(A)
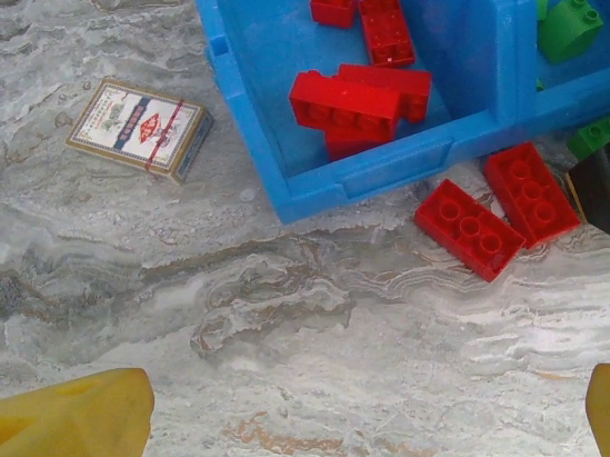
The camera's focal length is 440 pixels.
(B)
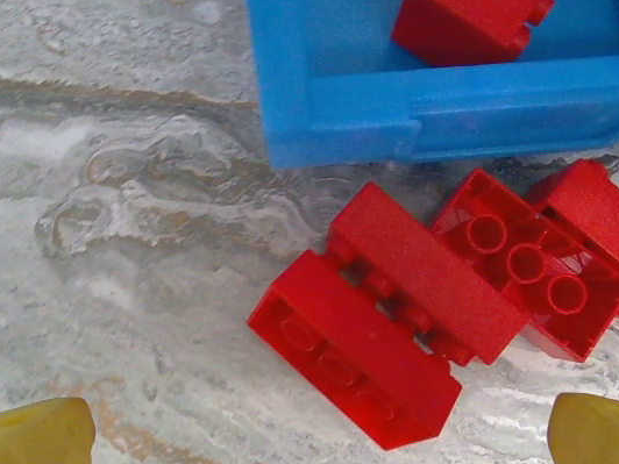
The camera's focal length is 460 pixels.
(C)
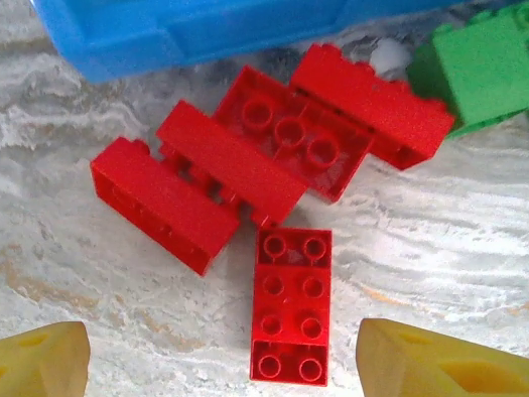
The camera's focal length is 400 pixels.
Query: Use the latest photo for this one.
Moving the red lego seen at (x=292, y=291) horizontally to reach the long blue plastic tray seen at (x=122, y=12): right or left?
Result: Left
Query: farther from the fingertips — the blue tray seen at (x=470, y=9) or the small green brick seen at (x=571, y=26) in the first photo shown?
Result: The small green brick
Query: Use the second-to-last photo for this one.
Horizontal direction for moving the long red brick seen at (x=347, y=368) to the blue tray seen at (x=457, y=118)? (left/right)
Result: Right
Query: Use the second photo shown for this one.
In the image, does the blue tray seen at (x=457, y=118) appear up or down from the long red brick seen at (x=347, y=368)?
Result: Up
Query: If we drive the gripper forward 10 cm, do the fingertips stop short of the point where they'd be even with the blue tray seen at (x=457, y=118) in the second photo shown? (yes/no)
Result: No
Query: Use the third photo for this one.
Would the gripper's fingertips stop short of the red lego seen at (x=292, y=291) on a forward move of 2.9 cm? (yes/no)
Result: Yes
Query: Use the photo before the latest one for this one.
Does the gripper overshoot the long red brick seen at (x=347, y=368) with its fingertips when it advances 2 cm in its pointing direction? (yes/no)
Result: No
